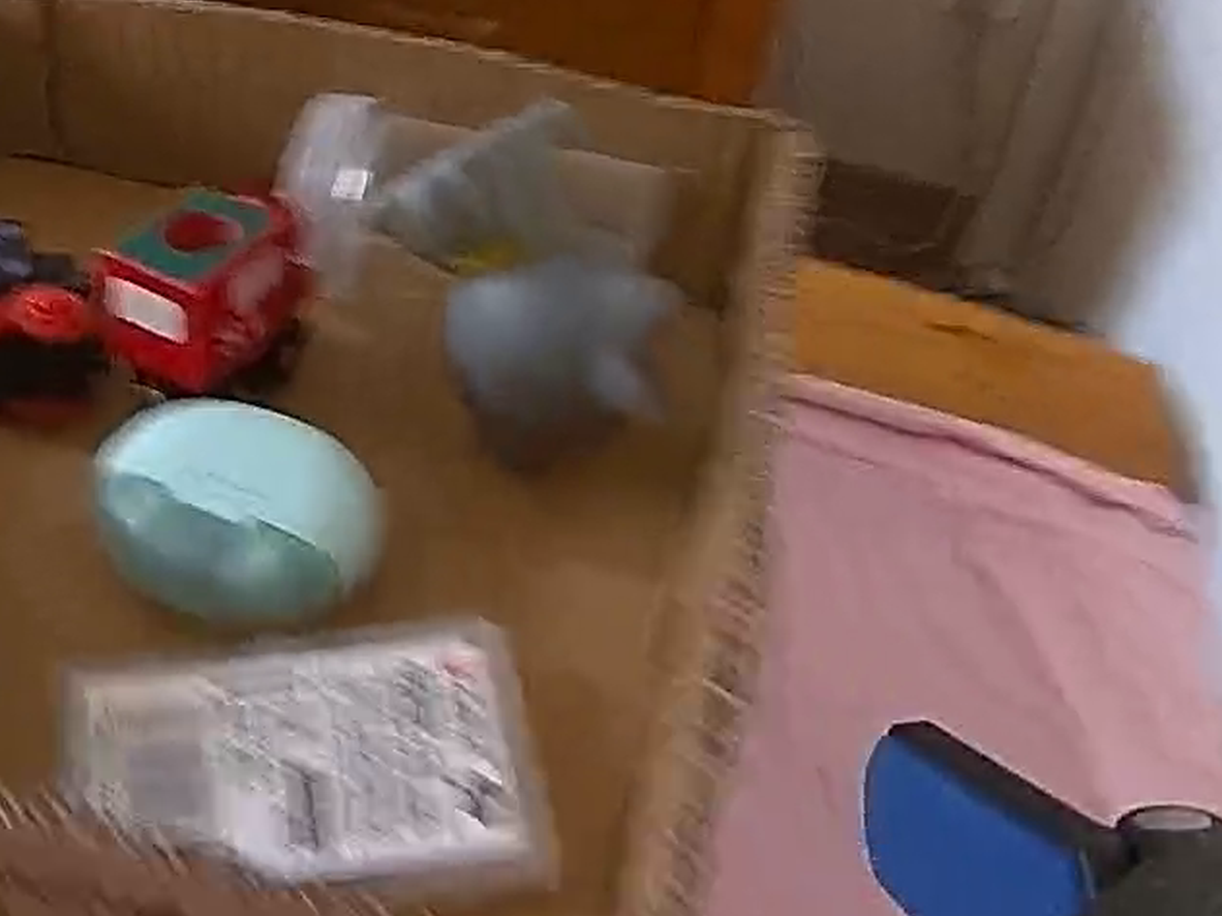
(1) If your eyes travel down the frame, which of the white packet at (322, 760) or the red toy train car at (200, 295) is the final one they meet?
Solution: The white packet.
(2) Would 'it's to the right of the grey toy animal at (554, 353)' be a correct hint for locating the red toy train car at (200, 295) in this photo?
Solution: No.
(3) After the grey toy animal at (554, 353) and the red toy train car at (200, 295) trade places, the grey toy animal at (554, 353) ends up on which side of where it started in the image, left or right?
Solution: Left.
